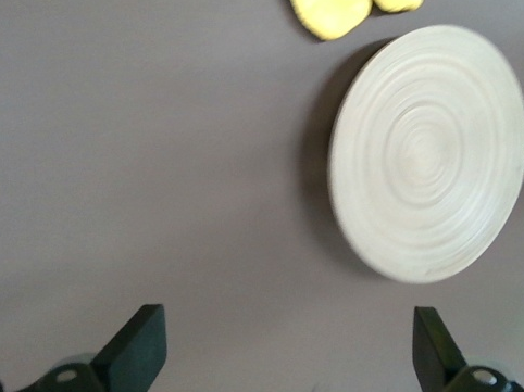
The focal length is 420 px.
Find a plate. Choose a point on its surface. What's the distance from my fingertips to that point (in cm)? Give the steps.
Where the fingertips would meet: at (288, 331), depth ≈ 16.4 cm
Plate: at (428, 151), depth ≈ 51.2 cm
Forward = object depth − fingertip depth = 51.2 − 16.4 = 34.8 cm
Right of the fingertips ≈ 14.8 cm
Down from the fingertips ≈ -8.7 cm
Straight-line distance = √(forward² + right² + down²) = √(34.8² + 14.8² + (-8.7)²) = 38.8 cm
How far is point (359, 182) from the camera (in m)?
0.458
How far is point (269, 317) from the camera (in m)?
0.463
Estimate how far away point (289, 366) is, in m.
0.485
